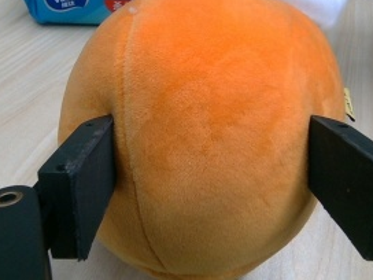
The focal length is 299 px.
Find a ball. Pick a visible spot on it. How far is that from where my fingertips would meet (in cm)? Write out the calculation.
Where the fingertips would meet: pixel (210, 135), depth ≈ 11.4 cm
Ball: pixel (203, 121), depth ≈ 7.8 cm
Ahead = object depth - fingertip depth = 7.8 - 11.4 = -3.6 cm
Right of the fingertips ≈ -0.5 cm
Down from the fingertips ≈ -0.6 cm
Straight-line distance = sqrt(ahead^2 + right^2 + down^2) = sqrt((-3.6)^2 + (-0.5)^2 + (-0.6)^2) = 3.7 cm
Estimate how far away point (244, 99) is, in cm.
8.0
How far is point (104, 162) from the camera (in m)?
0.077
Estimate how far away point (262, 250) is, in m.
0.082
